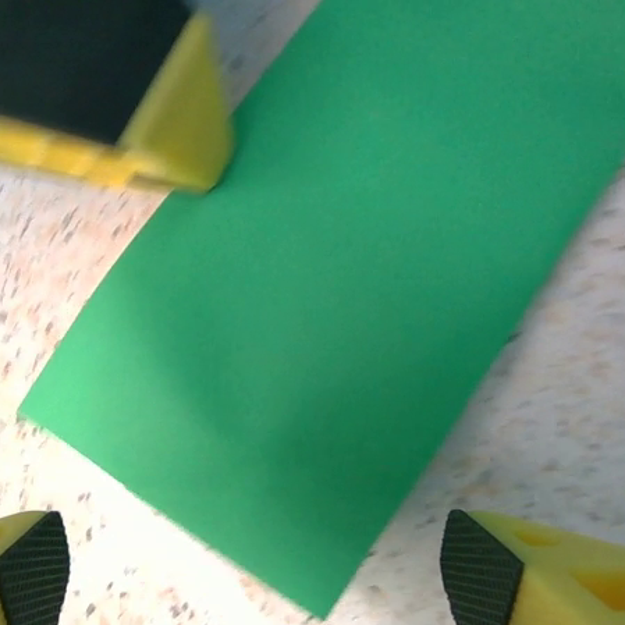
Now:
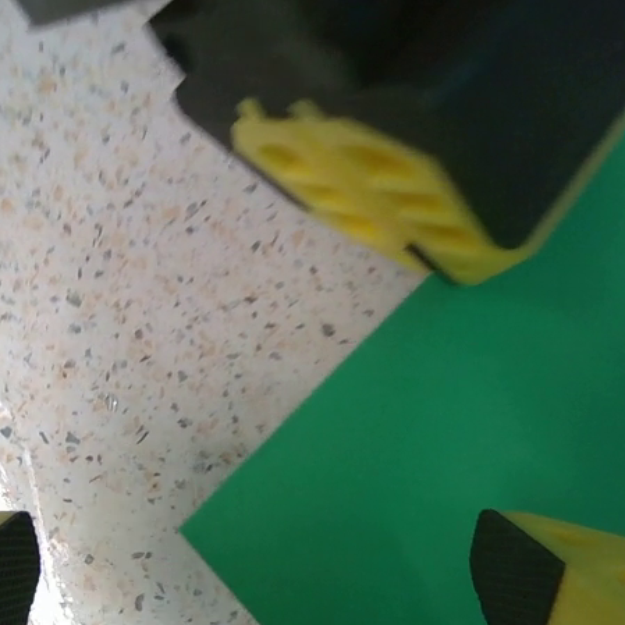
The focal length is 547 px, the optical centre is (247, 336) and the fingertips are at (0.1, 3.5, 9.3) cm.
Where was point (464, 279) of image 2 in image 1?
[196, 183]
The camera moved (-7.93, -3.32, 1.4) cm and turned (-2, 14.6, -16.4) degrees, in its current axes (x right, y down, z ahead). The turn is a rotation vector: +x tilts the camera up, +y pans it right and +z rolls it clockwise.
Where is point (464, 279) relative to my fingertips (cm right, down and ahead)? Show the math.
Match in image 1: (196, 183)
Lens distortion: small
With the camera's turn undone = (196, 183) rotated by (2, -14.6, 16.4) degrees = (102, 125)
Shift in x = 102 - 464 = -362 px
Pixels from centre = 102 - 247 = -145 px
Depth = (focal length · move right - pixels from centre · move ahead) / shift = (547 · (-7.93) - (-145) · 1.4) / (-362) = (-4337.71 - (-203)) / (-362) = -4134.71 / (-362) = 11.4 cm
Right of the camera = (x - centre x) · depth / focal length = (464 - 247) · 11.4 / 547 = 4.5 cm
Down from the camera = (y - centre y) · depth / focal length = (279 - 336) · 11.4 / 547 = -1.2 cm
From the fingertips = (right, down, depth) - fingertips = (4.5, -1.2, 11.4) - (0.1, 3.5, 9.3) = (4.4, -4.7, 2.1) cm
Between the fingers? no
